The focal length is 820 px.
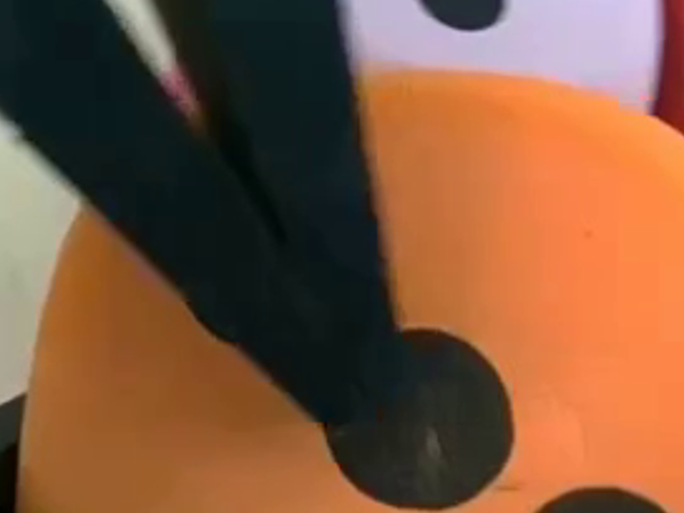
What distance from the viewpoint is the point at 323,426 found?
7.6 cm

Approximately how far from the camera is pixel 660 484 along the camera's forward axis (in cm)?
7.6

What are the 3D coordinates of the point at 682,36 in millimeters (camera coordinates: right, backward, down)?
(66, -159, -43)

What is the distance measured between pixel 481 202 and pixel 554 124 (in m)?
0.011

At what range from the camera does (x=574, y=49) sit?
143mm

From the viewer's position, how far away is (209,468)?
0.246 ft

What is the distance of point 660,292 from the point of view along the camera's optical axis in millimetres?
79

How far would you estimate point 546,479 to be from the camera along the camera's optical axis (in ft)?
0.248

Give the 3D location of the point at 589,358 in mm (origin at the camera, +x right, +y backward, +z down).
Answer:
(23, -77, 10)

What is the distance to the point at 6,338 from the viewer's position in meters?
0.193

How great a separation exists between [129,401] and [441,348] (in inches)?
1.16

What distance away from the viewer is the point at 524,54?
141 millimetres
